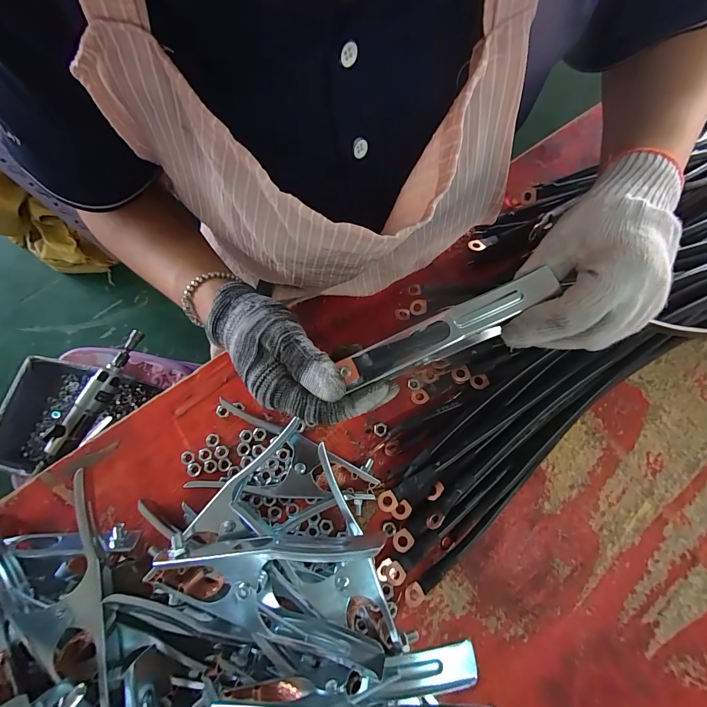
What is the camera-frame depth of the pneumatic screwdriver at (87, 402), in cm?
57.3
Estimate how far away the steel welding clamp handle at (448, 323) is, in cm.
23.1
